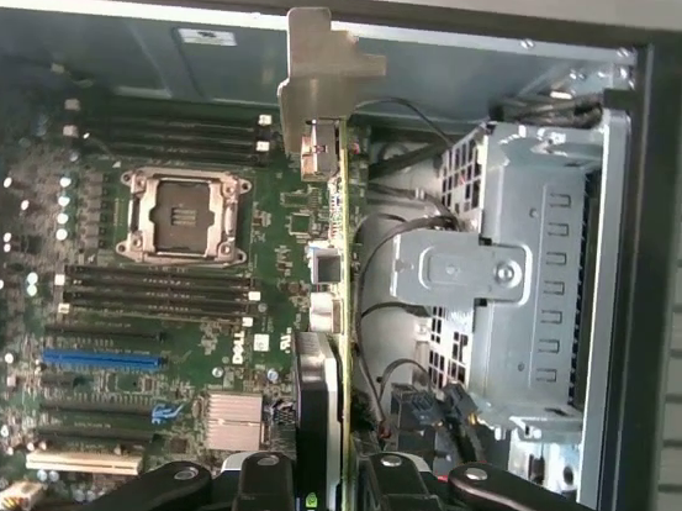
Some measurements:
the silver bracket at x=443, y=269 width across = 5.0 cm
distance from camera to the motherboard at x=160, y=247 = 38.1 cm
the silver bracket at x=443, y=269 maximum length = 8.5 cm
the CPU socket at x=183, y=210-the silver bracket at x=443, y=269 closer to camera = the silver bracket
